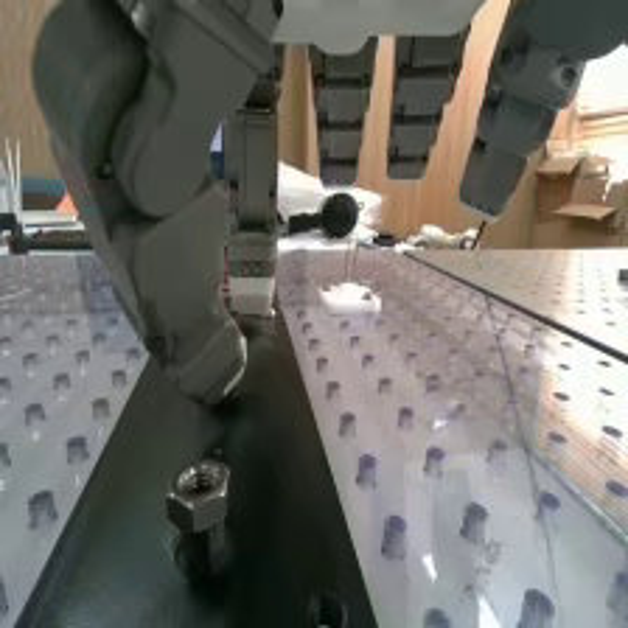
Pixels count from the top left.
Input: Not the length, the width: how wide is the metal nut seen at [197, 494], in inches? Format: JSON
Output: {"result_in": 0.5}
